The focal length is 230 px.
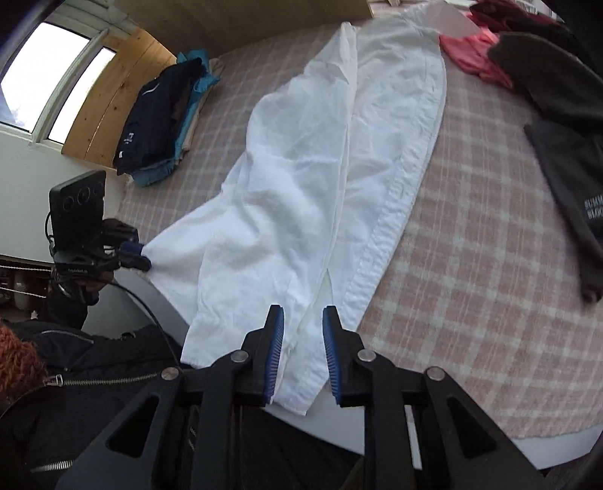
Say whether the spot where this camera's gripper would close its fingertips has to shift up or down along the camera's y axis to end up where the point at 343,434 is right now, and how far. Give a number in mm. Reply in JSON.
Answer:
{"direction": "down", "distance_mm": 148}

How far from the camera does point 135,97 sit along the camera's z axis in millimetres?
390

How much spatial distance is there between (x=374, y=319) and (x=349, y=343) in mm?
111

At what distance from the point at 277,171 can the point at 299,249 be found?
0.086 m

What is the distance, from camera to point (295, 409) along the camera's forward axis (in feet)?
0.667

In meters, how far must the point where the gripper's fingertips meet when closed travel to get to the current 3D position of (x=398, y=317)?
0.095

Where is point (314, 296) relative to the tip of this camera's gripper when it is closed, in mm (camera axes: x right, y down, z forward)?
(9, 5, 78)

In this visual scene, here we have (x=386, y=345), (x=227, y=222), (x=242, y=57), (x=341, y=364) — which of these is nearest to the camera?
(x=341, y=364)

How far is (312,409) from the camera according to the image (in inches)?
7.73

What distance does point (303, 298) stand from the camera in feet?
0.687

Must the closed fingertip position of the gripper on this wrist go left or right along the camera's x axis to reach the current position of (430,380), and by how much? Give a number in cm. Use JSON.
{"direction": "right", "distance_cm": 4.1}

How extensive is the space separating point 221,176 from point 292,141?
4.75 inches

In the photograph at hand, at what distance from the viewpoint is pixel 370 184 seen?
0.204 metres

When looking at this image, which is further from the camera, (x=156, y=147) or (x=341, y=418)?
(x=156, y=147)

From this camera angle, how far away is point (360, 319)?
0.622 ft

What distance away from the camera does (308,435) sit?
0.195 metres

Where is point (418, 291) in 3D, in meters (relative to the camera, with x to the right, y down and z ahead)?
(0.096, 0.033, 0.173)

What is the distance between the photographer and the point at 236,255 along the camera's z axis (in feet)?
0.776

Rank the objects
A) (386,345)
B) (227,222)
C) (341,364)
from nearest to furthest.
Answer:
(341,364)
(386,345)
(227,222)

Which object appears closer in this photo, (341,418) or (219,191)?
(341,418)

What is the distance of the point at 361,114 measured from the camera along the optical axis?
216 mm

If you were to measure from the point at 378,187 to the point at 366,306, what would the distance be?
0.108m

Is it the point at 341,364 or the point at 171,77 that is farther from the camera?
the point at 171,77

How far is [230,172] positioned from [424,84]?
0.267 meters

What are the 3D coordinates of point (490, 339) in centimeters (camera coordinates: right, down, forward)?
(15.7, 7.4, 13.6)

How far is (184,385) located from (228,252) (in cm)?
18.5

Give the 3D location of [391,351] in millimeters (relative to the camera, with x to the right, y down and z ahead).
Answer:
(76, 86, 175)
